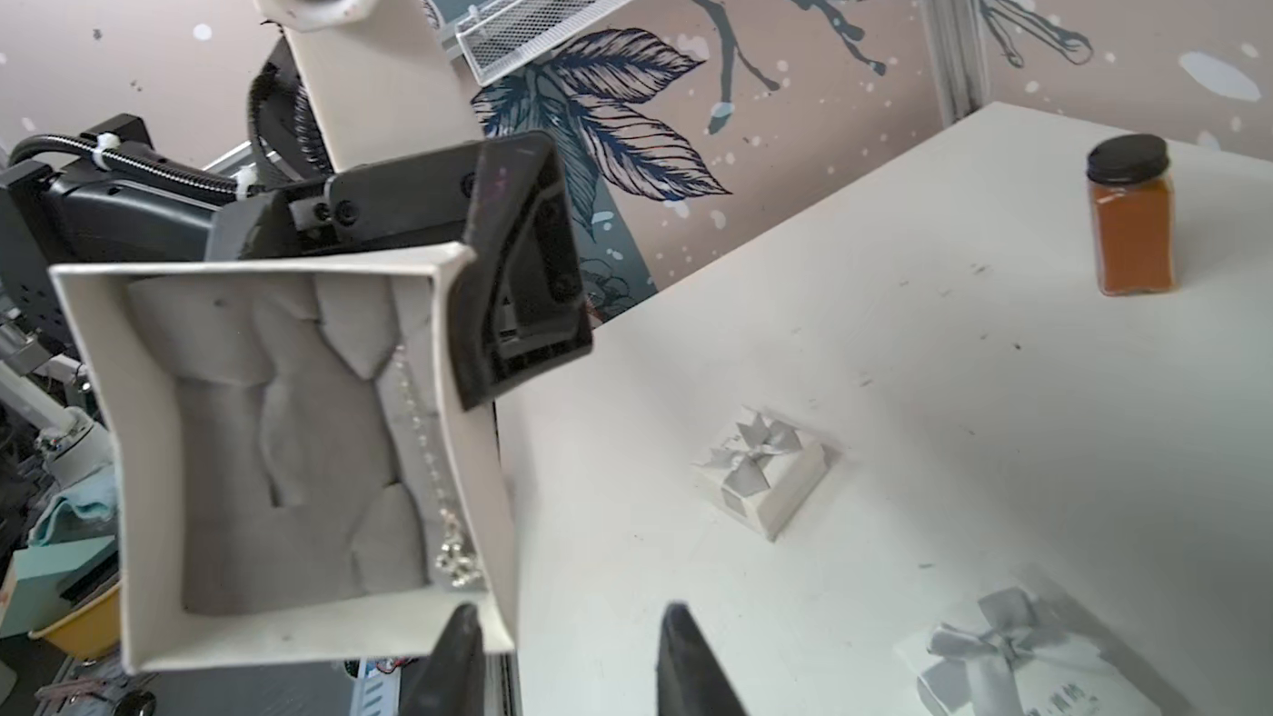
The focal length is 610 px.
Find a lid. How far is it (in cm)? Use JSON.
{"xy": [1127, 162], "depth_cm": 41.6}
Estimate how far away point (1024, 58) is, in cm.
70.4
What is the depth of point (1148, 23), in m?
0.562
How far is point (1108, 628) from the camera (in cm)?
32.1
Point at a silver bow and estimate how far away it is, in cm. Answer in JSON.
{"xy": [769, 438], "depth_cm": 46.6}
